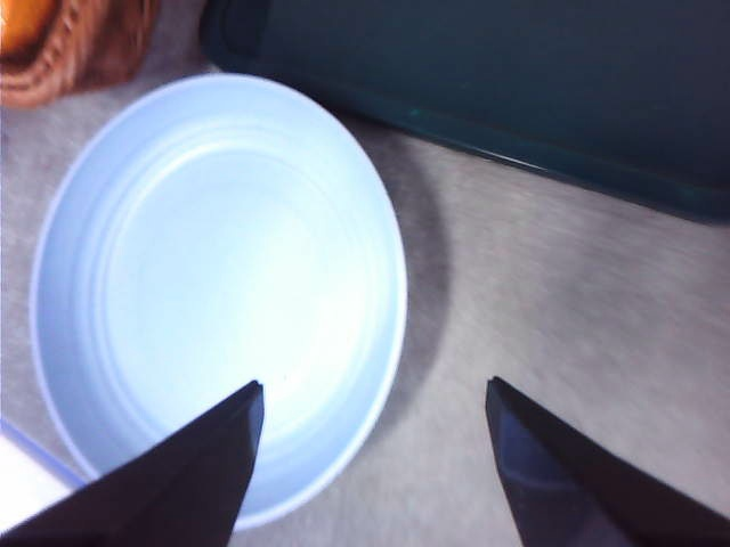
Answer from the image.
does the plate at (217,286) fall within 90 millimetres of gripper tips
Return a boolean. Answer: False
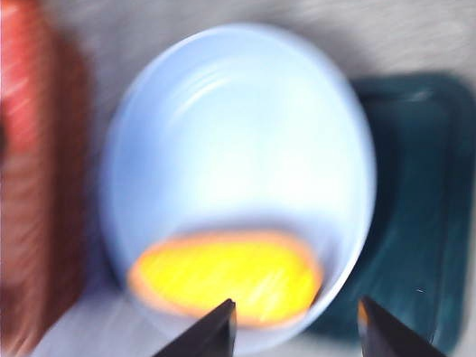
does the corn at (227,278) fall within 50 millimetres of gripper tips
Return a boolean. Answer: False
